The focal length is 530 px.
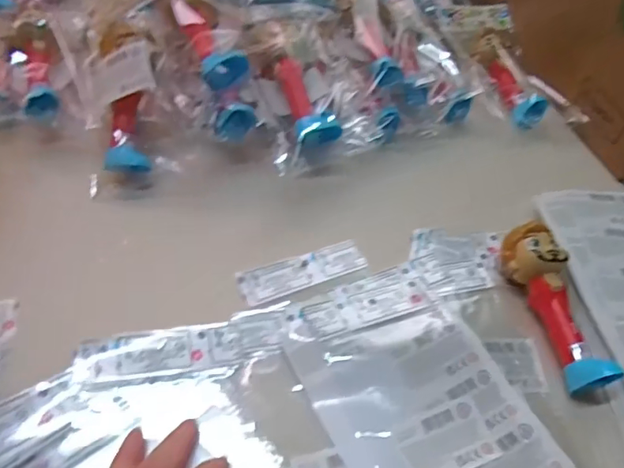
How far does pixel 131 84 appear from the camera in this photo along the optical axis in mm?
413

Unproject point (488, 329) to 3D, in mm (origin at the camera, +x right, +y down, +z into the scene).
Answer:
(128, 69, 381)

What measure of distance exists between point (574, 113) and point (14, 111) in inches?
20.48

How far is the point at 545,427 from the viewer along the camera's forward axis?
337 mm

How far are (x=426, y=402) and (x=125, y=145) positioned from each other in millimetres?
296

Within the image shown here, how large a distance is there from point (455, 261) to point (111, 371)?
0.864ft

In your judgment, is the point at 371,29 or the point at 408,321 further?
the point at 371,29

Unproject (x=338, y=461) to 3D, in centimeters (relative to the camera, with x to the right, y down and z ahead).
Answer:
(1.6, 13.6, 31.6)

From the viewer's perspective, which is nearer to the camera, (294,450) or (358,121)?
(294,450)

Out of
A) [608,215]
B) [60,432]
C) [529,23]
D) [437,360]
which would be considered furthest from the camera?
[529,23]

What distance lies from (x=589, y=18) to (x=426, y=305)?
327 millimetres

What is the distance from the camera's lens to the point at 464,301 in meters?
0.392

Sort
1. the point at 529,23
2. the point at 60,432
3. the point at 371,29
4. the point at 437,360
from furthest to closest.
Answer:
the point at 529,23
the point at 371,29
the point at 437,360
the point at 60,432

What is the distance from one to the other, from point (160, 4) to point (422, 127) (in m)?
0.253

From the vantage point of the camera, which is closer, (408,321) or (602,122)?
(408,321)

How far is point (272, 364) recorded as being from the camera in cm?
35.1

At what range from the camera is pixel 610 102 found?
482mm

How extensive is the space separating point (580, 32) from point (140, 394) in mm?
498

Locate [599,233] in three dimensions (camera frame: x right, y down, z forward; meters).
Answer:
(0.231, 0.000, 0.422)

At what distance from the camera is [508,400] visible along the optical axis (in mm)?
345

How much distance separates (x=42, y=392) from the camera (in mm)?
313

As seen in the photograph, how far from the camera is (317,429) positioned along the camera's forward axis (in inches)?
12.88

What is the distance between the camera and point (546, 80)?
554 mm
